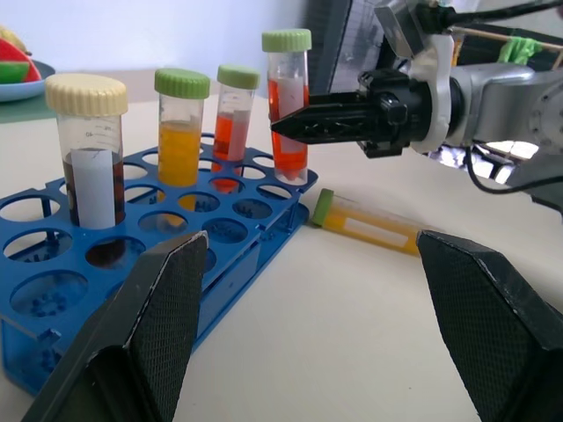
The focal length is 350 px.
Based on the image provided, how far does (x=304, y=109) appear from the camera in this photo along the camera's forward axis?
9.92 inches

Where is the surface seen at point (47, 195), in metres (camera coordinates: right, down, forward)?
(-0.143, -0.011, 0.209)

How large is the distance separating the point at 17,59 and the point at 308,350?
0.51m

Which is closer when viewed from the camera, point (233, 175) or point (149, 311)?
point (149, 311)

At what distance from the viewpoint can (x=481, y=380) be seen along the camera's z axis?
71mm

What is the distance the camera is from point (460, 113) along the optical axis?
0.27 meters

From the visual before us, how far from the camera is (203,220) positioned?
0.22 metres

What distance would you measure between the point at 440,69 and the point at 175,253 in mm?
241

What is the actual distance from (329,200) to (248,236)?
0.426 ft

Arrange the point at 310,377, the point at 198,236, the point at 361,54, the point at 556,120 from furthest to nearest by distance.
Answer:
1. the point at 361,54
2. the point at 556,120
3. the point at 310,377
4. the point at 198,236

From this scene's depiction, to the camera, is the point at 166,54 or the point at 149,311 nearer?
the point at 149,311

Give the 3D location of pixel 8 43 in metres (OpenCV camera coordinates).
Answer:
(-0.359, -0.223, 0.447)

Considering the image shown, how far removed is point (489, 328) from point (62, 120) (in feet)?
0.62

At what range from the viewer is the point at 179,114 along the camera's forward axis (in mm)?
227

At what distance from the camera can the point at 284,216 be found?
0.29 m

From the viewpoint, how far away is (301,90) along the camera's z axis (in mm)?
251

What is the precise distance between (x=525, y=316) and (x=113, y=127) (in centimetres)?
18.3

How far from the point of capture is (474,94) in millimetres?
263

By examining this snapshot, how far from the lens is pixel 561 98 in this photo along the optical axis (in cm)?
23.9

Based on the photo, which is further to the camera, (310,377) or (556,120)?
(556,120)

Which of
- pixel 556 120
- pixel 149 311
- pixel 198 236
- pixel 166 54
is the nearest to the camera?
pixel 149 311

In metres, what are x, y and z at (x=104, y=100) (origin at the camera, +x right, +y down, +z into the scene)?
(-0.084, -0.053, 0.163)

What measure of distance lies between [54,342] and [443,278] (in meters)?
0.14
